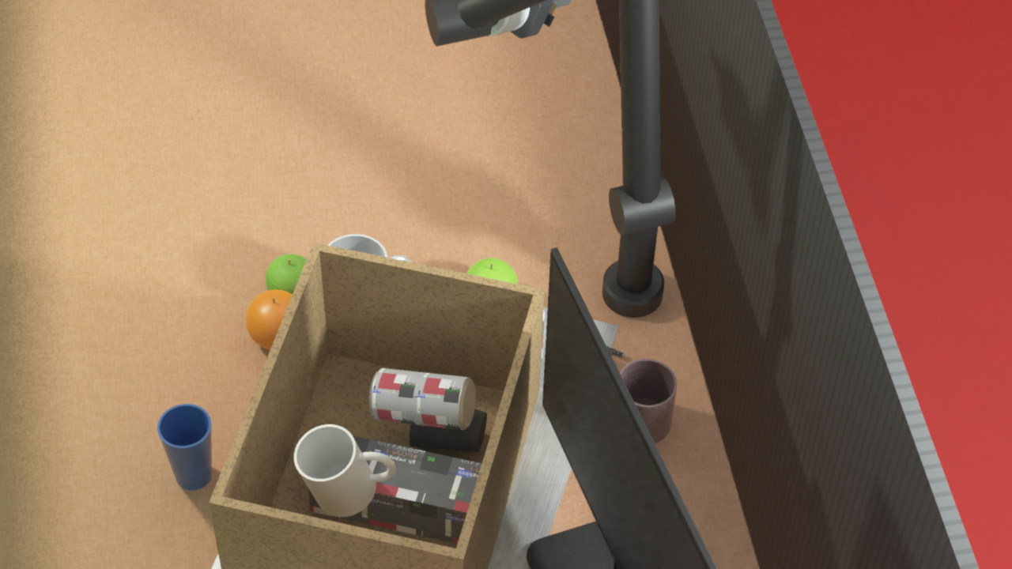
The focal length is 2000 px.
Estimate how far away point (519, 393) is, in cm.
245.1
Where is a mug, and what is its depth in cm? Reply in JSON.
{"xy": [338, 470], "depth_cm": 247.1}
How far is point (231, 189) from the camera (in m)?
2.874
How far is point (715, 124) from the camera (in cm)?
298.3
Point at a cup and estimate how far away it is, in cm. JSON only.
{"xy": [187, 444], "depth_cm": 255.4}
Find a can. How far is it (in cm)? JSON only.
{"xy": [422, 398], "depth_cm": 248.0}
